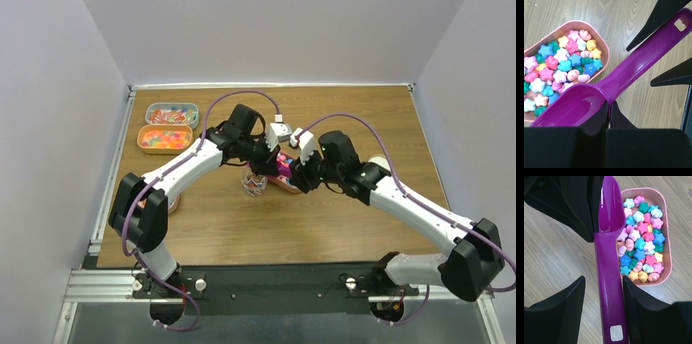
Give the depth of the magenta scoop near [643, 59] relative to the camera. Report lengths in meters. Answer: 0.123
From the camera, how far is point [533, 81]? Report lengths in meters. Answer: 0.232
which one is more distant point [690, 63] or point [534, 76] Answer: point [534, 76]
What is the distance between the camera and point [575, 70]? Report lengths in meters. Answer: 0.244
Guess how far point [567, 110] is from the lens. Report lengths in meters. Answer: 0.148
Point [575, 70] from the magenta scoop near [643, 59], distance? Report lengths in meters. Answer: 0.151
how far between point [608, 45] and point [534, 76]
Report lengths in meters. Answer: 0.153
